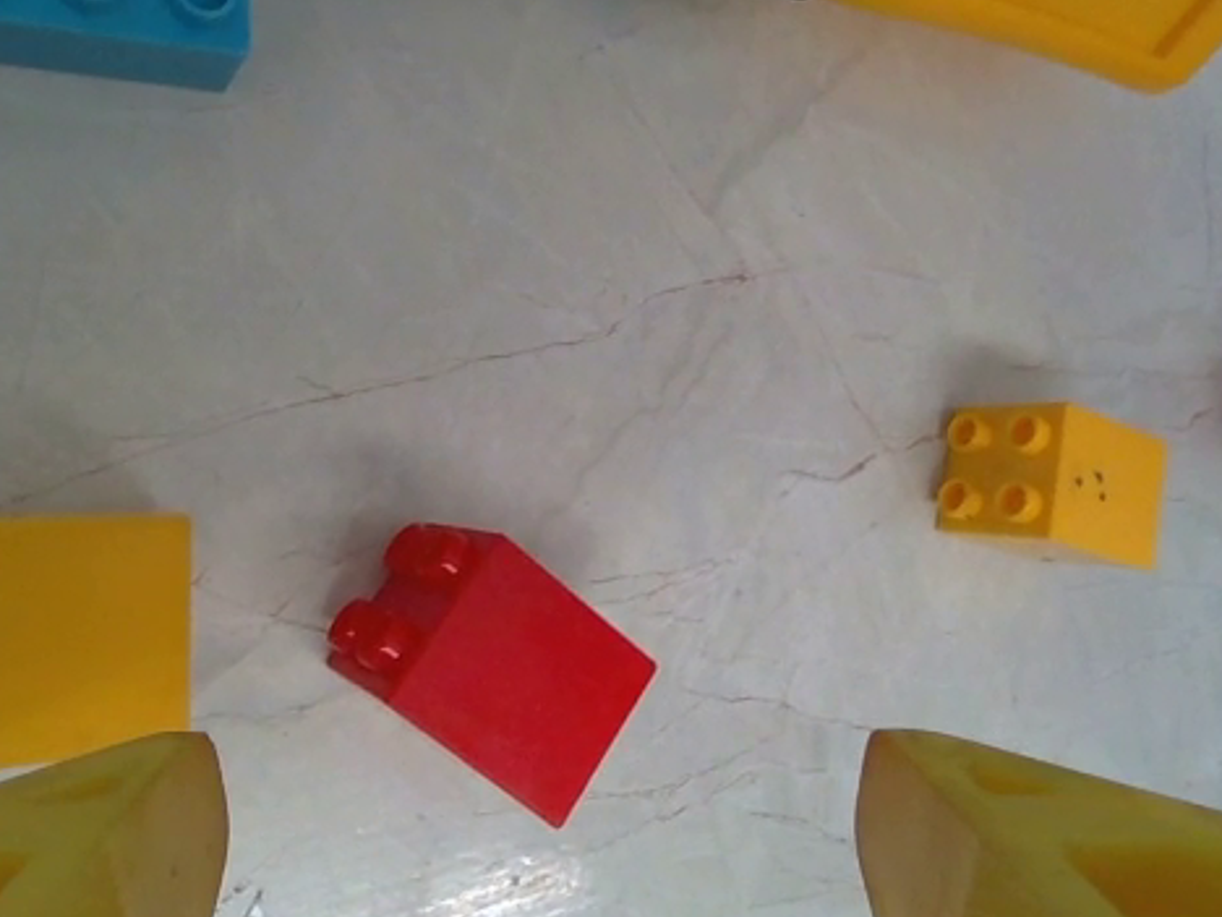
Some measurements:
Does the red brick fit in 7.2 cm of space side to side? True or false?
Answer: true
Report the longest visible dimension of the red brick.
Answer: about 5 cm
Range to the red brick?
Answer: about 16 cm
